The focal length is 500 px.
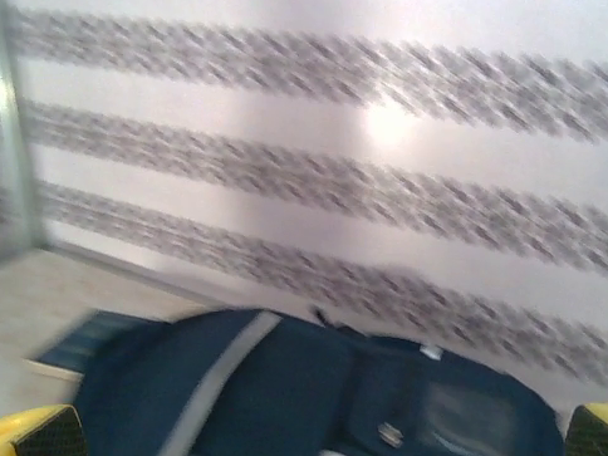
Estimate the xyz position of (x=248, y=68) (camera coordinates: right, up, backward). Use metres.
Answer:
(-0.068, 0.195, -0.612)

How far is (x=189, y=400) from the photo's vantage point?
1.366ft

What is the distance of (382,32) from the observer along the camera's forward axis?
52.6 cm

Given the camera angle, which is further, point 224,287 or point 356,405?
point 224,287

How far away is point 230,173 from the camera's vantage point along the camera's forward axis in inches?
26.61

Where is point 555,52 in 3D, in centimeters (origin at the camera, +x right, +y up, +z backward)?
(23.9, 16.7, -46.0)

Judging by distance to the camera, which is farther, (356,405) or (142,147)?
(142,147)

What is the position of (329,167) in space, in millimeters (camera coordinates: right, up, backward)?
(32, 73, -606)

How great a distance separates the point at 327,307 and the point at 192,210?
24.1 cm

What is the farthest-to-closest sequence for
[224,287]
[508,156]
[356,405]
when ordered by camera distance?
[224,287]
[508,156]
[356,405]

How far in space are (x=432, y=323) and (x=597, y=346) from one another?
0.184m

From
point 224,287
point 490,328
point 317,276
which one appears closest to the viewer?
point 490,328

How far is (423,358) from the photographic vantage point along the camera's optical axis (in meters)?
0.521

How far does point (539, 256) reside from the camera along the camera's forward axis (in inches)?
20.72

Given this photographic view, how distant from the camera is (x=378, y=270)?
2.036 feet

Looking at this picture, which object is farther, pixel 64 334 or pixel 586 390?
pixel 64 334

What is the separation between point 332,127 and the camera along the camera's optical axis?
58.8 centimetres

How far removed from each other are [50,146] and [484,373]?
735 mm

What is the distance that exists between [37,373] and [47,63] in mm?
466

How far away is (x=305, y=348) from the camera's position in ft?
1.630

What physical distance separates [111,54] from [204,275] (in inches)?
13.35

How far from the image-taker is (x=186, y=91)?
665mm

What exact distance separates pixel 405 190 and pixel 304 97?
0.162m
